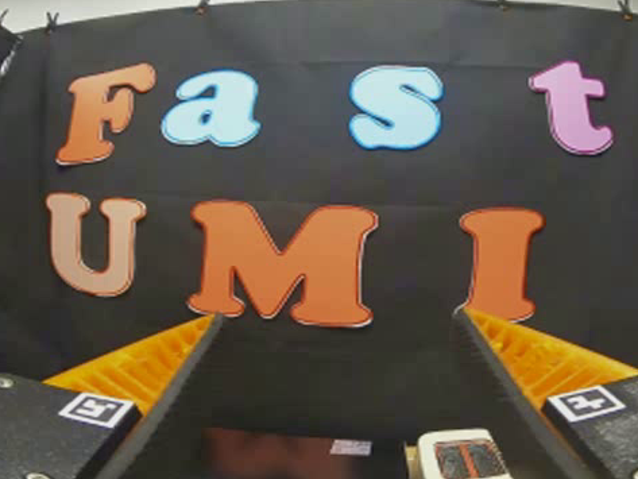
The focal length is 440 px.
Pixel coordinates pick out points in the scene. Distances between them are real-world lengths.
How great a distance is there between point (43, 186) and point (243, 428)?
2.205 ft

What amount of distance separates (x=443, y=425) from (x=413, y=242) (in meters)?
0.364

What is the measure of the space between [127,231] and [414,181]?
51.6cm

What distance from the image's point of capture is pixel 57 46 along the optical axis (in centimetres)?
84.1

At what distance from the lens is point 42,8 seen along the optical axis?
1.510 metres

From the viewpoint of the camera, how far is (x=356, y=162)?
700mm

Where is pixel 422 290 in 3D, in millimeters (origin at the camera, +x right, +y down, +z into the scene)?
(159, 95, 673)

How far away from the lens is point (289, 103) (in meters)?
0.729

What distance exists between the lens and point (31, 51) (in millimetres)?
841

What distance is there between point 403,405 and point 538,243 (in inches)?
14.62

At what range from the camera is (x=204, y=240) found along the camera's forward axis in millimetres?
728

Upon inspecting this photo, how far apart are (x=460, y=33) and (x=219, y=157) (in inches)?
20.39

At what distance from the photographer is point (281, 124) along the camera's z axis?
0.728 m

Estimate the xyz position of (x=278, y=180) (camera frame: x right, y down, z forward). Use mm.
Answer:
(-67, -110, 719)

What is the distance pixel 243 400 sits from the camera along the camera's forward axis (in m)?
0.706

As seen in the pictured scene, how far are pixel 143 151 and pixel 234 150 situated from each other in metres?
0.186

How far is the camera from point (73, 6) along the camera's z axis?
1.505m

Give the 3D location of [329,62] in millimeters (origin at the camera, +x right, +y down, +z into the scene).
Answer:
(17, -358, 726)
